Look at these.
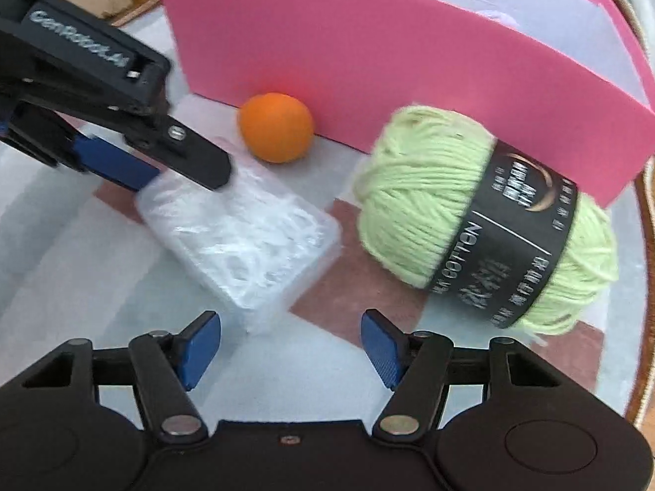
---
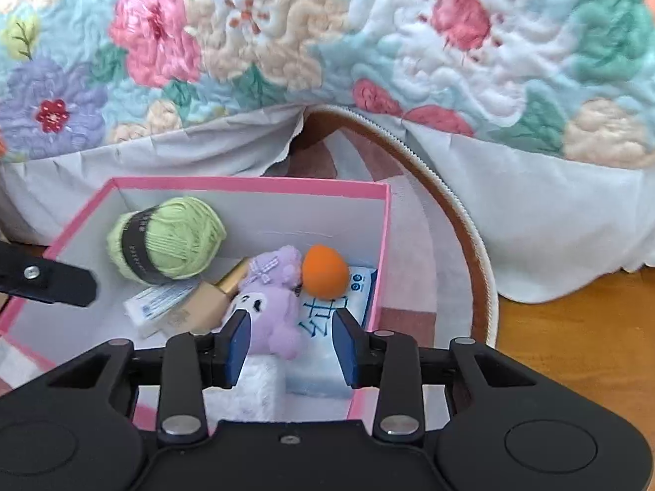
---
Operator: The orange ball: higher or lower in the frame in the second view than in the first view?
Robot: lower
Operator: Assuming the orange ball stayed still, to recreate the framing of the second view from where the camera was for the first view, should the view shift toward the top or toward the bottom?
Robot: toward the top
